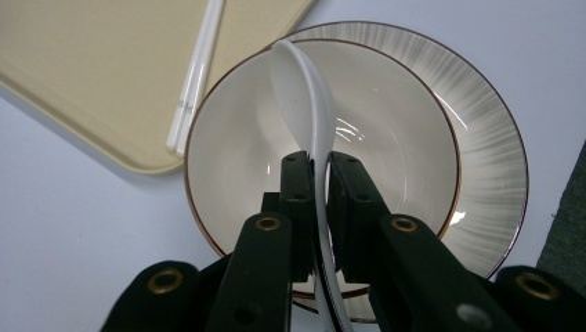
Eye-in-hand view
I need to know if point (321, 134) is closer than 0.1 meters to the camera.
No.

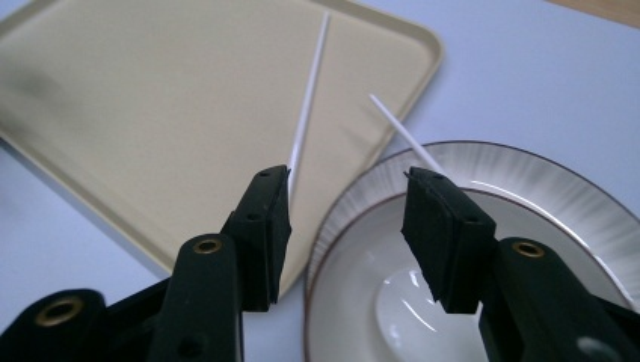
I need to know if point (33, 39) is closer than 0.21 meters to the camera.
No.

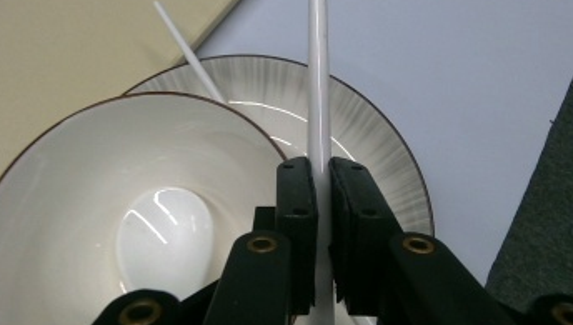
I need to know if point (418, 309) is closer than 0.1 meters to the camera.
Yes.

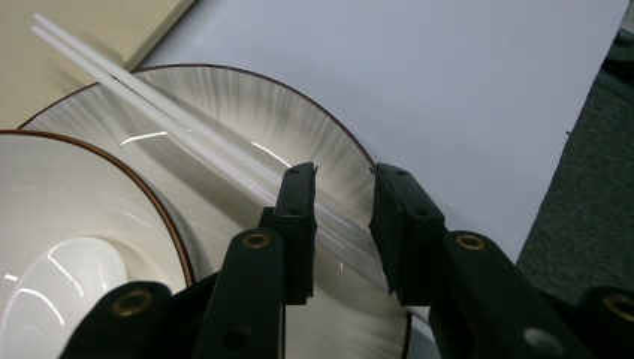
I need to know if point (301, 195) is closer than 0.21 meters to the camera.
Yes.

